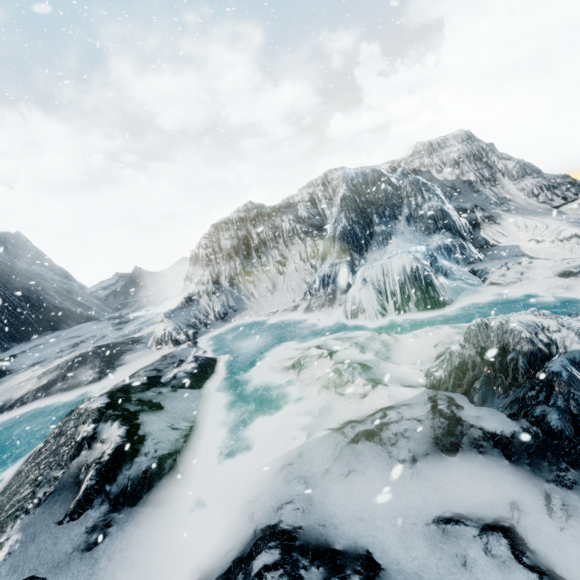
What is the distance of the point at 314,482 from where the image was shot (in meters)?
3.68

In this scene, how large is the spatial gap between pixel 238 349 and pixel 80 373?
6.13 metres

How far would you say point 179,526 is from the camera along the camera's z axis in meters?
3.83

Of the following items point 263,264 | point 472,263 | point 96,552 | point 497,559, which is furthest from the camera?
point 263,264

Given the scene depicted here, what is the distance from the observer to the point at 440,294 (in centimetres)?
798

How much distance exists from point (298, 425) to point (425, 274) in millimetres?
5619

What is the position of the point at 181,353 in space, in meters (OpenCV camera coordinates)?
(-3.78, 2.23, 10.11)

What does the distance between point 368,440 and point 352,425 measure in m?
0.37

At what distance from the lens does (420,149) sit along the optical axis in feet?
54.8

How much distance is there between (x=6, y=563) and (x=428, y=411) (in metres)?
5.71

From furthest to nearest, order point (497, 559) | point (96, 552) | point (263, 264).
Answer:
point (263, 264) > point (96, 552) > point (497, 559)

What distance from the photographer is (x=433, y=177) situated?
619 inches

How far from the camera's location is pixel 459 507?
9.77 ft

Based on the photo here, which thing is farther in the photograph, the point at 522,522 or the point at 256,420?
the point at 256,420

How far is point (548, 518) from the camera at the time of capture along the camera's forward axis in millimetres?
2686

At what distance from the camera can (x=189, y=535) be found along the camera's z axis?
12.2 feet

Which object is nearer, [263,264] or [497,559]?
[497,559]

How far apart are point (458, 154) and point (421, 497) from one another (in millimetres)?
16938

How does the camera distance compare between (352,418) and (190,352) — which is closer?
(352,418)

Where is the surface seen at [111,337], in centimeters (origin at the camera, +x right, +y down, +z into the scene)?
(-1043, 279, 1698)

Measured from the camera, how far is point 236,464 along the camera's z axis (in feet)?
15.1

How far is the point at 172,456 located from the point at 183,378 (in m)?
2.60

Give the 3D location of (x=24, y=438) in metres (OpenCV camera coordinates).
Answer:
(-7.33, 4.09, 8.00)
